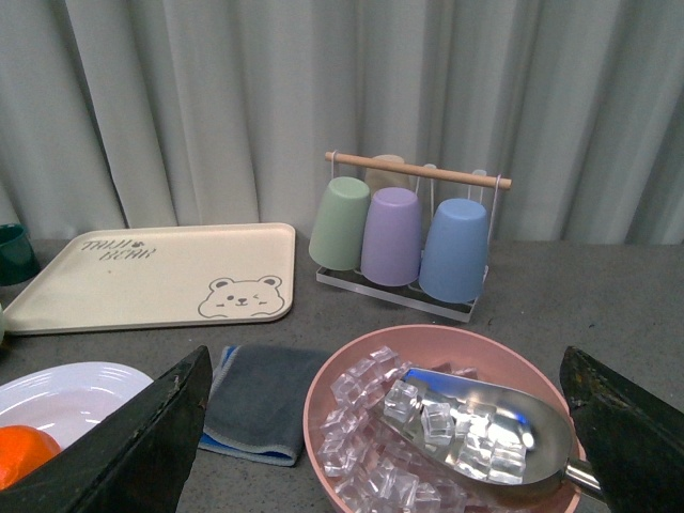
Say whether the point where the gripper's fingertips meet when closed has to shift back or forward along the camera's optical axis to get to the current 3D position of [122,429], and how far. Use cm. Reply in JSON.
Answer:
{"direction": "back", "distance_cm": 2.9}

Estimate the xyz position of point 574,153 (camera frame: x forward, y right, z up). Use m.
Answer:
(0.679, 0.373, 0.174)

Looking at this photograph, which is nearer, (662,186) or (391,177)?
(391,177)

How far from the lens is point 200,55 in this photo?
1.960 feet

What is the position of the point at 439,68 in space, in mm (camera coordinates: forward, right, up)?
(646, 148, 294)

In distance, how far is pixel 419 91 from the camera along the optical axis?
0.63m

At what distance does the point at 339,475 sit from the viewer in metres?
0.31

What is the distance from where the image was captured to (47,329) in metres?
0.54

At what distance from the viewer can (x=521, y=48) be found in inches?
24.39

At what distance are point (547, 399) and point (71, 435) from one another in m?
0.44

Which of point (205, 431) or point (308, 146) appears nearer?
point (205, 431)

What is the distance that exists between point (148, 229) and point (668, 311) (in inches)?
32.50

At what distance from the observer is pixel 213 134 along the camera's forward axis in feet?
2.18

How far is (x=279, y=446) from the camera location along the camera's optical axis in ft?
1.23

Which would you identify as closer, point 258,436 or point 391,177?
point 258,436

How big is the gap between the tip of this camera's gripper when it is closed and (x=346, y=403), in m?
0.27

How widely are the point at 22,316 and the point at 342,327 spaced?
0.43 m

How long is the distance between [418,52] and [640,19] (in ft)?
1.04

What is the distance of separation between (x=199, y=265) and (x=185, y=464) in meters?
0.62

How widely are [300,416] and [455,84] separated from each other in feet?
1.79

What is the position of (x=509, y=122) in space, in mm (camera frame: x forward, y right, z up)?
(684, 269, 225)

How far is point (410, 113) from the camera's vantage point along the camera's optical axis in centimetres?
65.0

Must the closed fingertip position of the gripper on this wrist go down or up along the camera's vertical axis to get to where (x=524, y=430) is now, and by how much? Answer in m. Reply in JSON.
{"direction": "down", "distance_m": 0.099}

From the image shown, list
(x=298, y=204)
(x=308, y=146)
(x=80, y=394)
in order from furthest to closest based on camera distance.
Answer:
(x=298, y=204)
(x=308, y=146)
(x=80, y=394)

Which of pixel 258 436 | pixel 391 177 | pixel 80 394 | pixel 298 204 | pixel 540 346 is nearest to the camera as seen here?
pixel 258 436

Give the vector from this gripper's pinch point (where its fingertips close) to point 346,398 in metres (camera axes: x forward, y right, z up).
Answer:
(0.256, -0.004, -0.092)

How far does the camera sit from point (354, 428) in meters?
0.35
